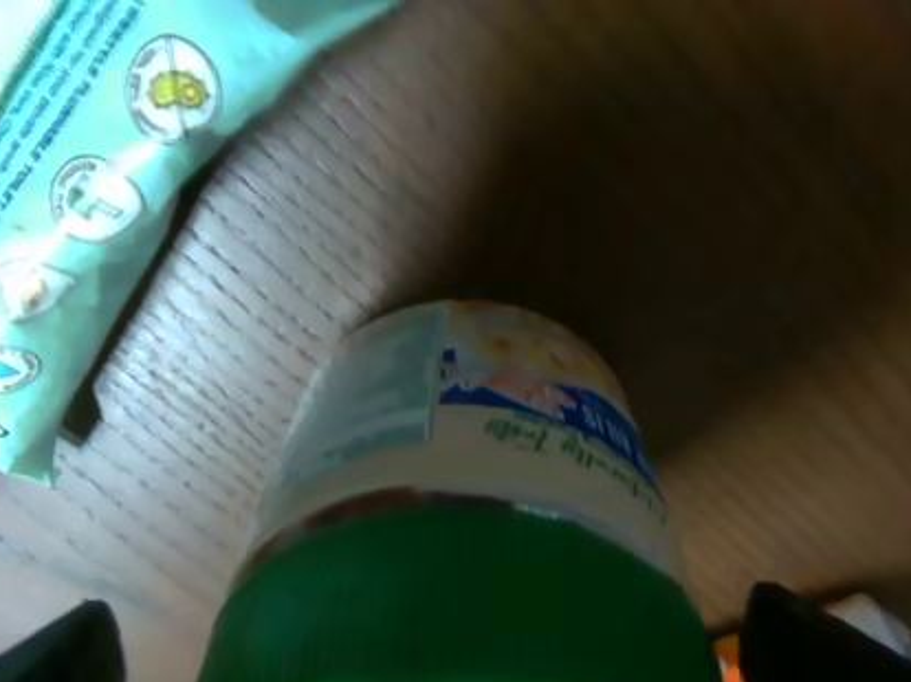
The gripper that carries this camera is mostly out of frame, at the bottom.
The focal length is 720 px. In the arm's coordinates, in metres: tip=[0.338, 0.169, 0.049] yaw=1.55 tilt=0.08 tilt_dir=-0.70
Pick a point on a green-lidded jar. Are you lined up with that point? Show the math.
Green-lidded jar: pixel (467, 485)
Spot straight below the gripper: (431, 423)
Gap right in the picture ≈ 0.006 m
Gap up in the picture ≈ 0.028 m (measured in the arm's xy plane; from this camera angle, the point appears below the landing spot)
Picture right, in the arm's axes = (cos(yaw), sin(yaw)) = (cos(1.55), sin(1.55)) = (0.021, 1.000)
Picture up, in the arm's axes = (-sin(yaw), cos(yaw)) = (-1.000, 0.021)
Move = gap right · picture right + gap up · picture up = 0.006 · (0.021, 1.000) + 0.028 · (-1.000, 0.021) = (-0.028, 0.007) m
Goal = tip + move = (0.338, 0.169) + (-0.028, 0.007) = (0.310, 0.176) m
Distance to move = √((-0.028)² + 0.007²) = 0.029 m
Lined up (within 0.02 m)? 0.029 ≥ 0.02, so no
